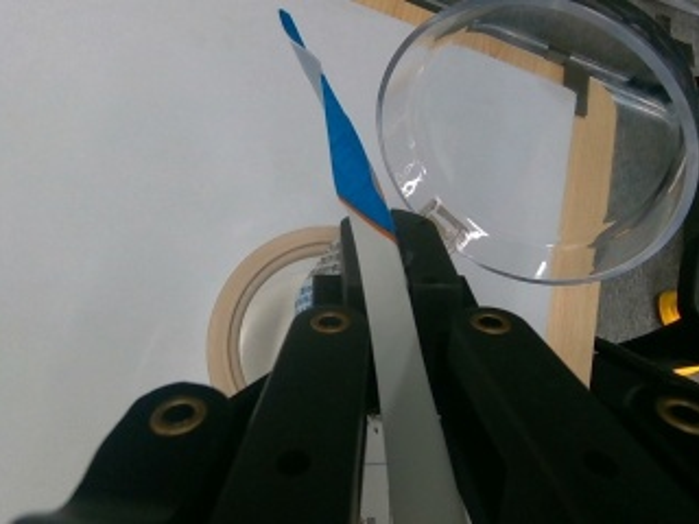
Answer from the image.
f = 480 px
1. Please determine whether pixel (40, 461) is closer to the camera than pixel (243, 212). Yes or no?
Yes
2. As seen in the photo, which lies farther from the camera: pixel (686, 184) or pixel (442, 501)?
pixel (686, 184)
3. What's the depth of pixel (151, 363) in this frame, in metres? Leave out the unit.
0.225
